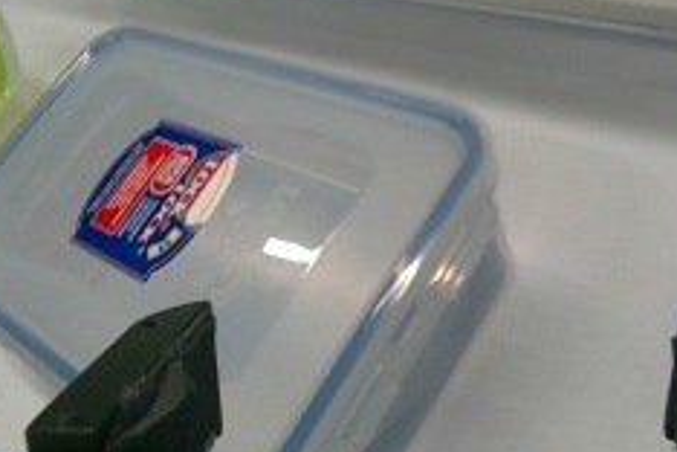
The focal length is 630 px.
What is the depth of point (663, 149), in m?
0.225
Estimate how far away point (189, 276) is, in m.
0.176
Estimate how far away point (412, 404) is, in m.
0.215
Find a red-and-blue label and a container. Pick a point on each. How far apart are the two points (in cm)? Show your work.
Red-and-blue label: at (154, 198), depth ≈ 19.5 cm
Container: at (227, 178), depth ≈ 18.8 cm
Offset across the image ≈ 2.5 cm
Depth offset = 19.5 - 18.8 = 0.7 cm
Total distance = √(offset across the image² + depth offset²) = √(2.5² + 0.7²) = 2.6 cm
